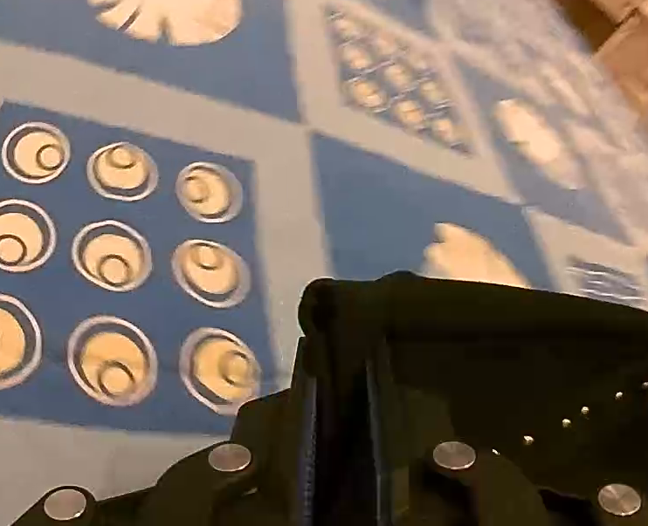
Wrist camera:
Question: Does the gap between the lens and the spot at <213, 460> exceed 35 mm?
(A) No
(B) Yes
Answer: (B)

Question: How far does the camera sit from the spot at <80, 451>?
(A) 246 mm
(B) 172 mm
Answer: (B)

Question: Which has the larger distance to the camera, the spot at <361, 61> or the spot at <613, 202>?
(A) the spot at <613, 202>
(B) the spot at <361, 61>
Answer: (A)

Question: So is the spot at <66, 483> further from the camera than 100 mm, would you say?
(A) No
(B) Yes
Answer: (B)

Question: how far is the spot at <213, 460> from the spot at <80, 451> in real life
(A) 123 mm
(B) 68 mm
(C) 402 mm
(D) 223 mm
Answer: (A)

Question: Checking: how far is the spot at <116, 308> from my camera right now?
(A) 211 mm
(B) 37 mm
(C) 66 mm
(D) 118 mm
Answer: (A)

